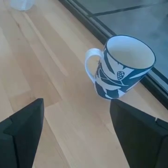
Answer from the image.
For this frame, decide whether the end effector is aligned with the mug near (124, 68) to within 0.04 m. No.
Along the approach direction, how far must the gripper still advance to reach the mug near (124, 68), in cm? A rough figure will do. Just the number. 13
